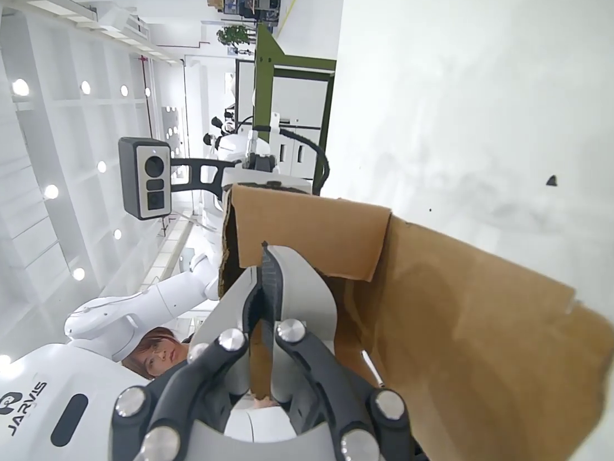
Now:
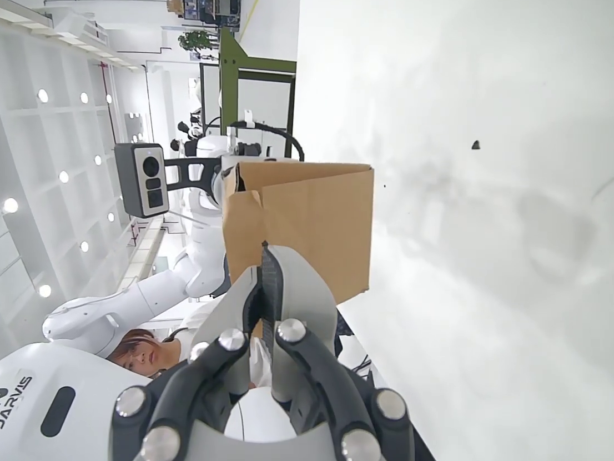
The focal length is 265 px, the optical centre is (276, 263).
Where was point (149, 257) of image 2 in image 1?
[177, 248]
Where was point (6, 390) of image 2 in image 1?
[20, 395]
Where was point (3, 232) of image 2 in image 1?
[43, 216]
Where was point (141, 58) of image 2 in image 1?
[180, 52]
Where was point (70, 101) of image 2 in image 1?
[110, 94]
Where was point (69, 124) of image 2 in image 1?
[109, 115]
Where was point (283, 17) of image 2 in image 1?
[324, 12]
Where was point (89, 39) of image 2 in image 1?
[131, 33]
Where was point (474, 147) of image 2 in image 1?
[551, 183]
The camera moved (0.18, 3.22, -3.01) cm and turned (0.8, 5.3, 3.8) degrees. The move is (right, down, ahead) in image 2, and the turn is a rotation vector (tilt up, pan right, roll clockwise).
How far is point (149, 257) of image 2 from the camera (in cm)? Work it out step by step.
In image 1: (177, 248)
Lens distortion: small
Without the rotation = (177, 248) rotated by (-0.8, -5.3, -3.8) degrees = (147, 259)
Disparity in x = 147 - 149 = -2 px, too small to triangulate
Depth by eye ≈ 596.8 cm
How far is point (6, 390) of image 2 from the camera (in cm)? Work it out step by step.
In image 1: (20, 395)
Lens distortion: too large to triangulate
Depth by eye ≈ 30.5 cm
